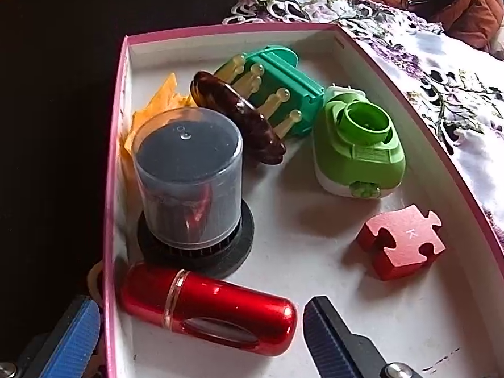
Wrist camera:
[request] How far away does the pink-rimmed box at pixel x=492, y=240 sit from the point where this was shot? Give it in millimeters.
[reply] 133 millimeters
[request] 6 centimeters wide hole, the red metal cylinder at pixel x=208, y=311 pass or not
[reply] yes
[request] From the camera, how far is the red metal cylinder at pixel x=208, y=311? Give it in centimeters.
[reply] 13.0 centimeters
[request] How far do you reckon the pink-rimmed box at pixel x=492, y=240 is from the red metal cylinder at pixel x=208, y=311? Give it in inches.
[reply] 5.9 inches
